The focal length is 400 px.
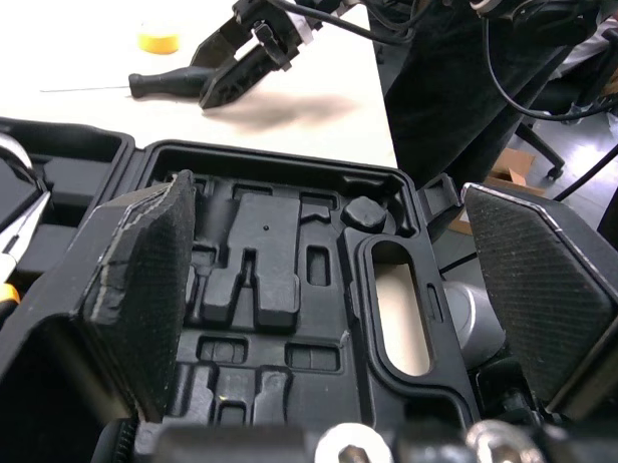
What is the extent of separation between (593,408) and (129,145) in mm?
273

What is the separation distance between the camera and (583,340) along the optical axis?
0.06 m

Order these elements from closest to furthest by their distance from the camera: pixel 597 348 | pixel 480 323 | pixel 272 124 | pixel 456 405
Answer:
pixel 597 348
pixel 456 405
pixel 480 323
pixel 272 124

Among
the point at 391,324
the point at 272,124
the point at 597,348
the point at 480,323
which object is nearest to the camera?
the point at 597,348

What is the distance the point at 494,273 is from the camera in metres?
0.09

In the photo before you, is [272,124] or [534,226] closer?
[534,226]

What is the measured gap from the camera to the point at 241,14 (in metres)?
0.33

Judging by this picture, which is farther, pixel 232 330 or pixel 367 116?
pixel 367 116

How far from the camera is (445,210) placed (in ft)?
0.85

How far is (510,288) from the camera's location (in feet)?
0.27

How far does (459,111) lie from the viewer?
895mm

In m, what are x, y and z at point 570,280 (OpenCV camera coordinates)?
(0.043, 0.008, 0.064)

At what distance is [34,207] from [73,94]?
218mm

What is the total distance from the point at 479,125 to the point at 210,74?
2.468ft

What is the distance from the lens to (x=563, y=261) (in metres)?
0.07

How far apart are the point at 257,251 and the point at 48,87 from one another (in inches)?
12.53

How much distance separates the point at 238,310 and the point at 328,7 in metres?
0.27

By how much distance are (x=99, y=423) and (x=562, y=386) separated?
78mm

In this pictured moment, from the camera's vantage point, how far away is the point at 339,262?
0.26 meters

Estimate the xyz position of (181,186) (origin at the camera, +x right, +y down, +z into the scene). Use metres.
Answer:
(-0.029, -0.010, 0.089)

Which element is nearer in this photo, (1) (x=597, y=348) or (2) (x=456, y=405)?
(1) (x=597, y=348)

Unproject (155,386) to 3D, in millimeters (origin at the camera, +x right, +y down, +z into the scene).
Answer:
(-27, 27, 69)

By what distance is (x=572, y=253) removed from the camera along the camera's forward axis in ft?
0.21
